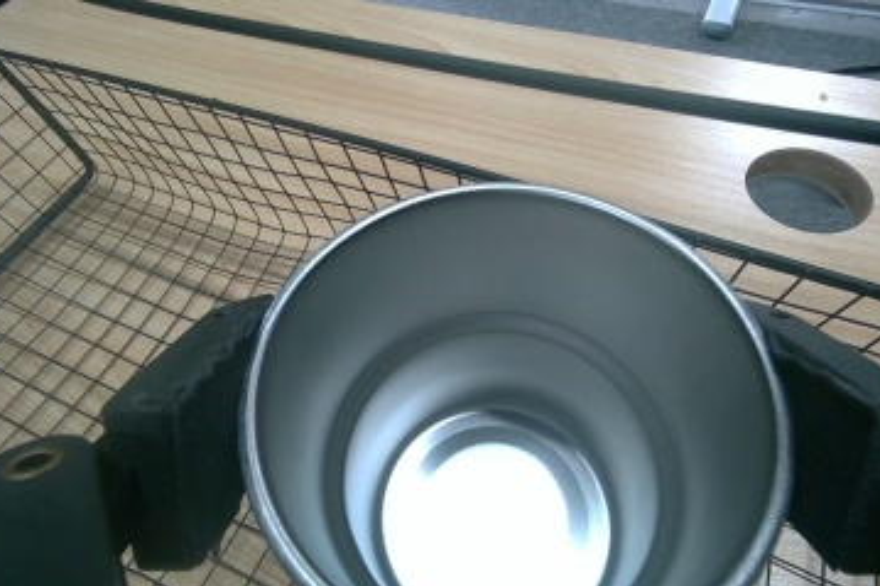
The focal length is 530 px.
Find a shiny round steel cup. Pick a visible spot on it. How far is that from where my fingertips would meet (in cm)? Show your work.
Where the fingertips would meet: pixel (487, 324), depth: about 11.2 cm
Shiny round steel cup: pixel (515, 430), depth: about 11.7 cm
Ahead = object depth - fingertip depth = 11.7 - 11.2 = 0.5 cm
Right of the fingertips: about 0.7 cm
Down from the fingertips: about 2.3 cm
Total distance = sqrt(ahead^2 + right^2 + down^2) = sqrt(0.5^2 + 0.7^2 + 2.3^2) = 2.5 cm
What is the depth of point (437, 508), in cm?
10.9
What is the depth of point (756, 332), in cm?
7.3
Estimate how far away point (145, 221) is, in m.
0.259
